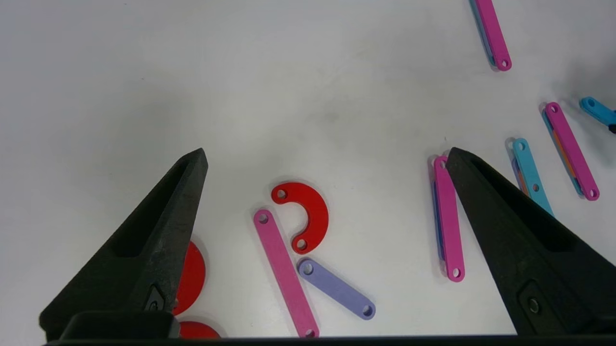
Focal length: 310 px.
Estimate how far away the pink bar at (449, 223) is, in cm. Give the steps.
Actual size: about 13.1 cm
Endpoints: (441, 156), (456, 281)
Size in the image = sqrt((456 - 441)^2 + (281 - 156)^2) = 126 px
Depth = focal length * actual size / size in the image = 310 * 13.1 / 126 = 32.2 cm
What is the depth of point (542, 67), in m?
0.395
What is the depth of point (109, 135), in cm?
27.2
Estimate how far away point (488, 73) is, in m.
0.374
